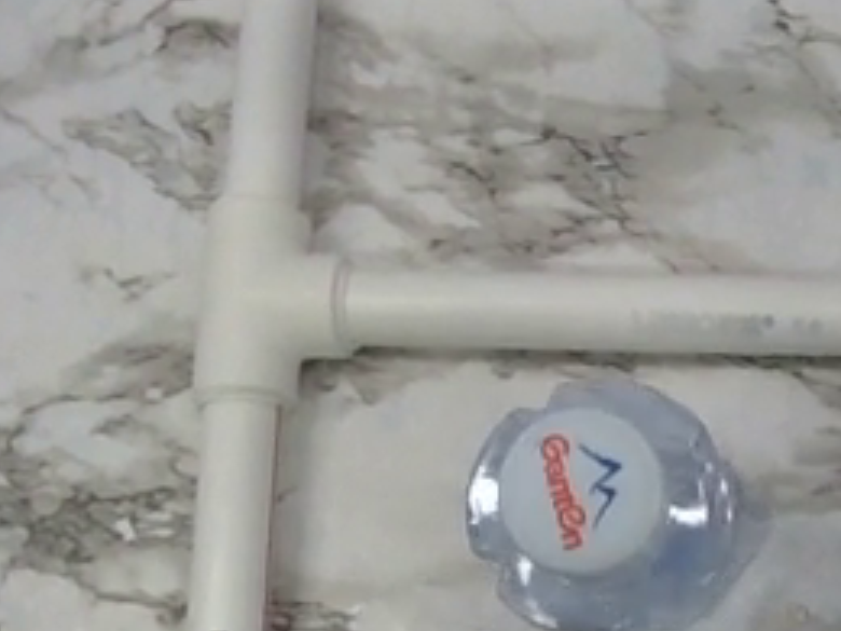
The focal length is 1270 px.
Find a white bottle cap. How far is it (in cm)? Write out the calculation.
Pixel: (583, 483)
Endpoints: (499, 491), (664, 491)
Size in the image = 664 − 499 = 165 px
Actual size ≈ 3.0 cm
Distance = focal length × actual size / size in the image = 1270 × 3.0 / 165 = 23.1 cm
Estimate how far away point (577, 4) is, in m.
0.453
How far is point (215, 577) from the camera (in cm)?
39.3
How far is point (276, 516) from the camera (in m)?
0.424
